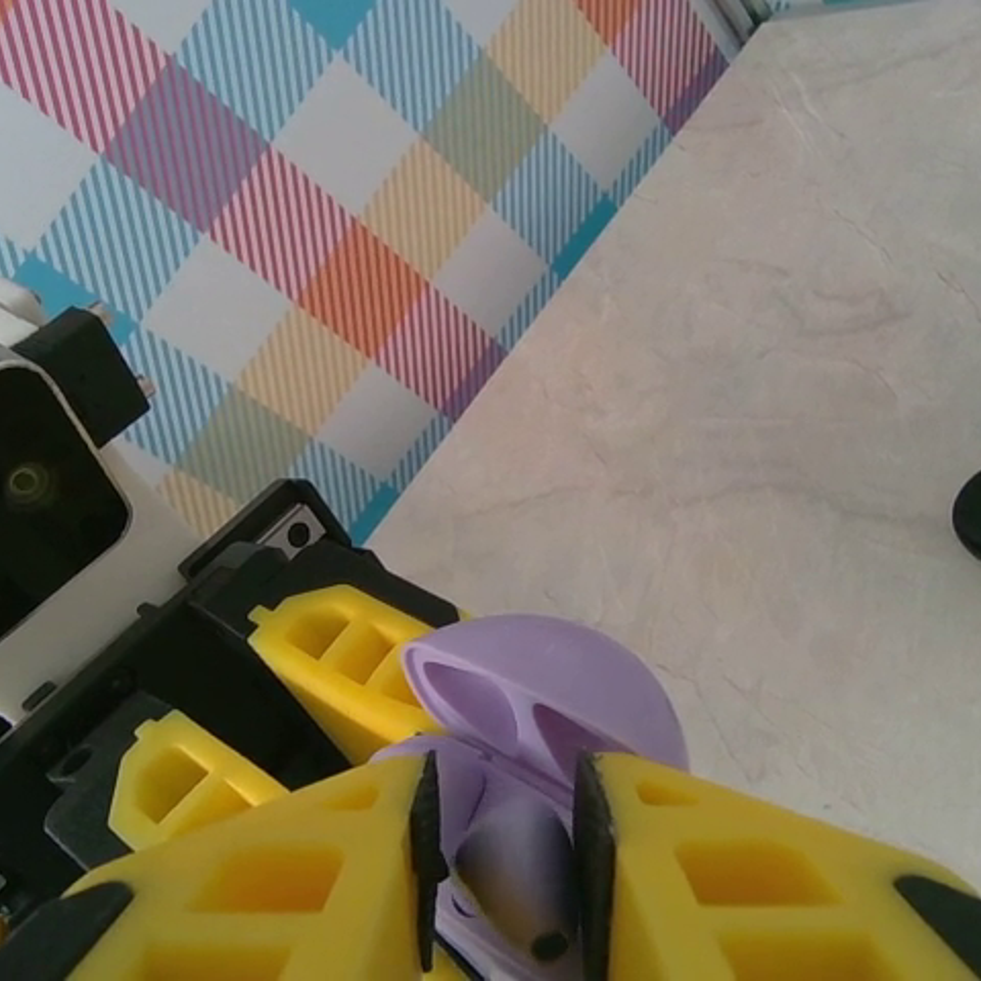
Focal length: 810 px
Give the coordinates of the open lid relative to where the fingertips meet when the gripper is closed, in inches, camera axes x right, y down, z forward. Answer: (0.2, -0.4, 0.2)
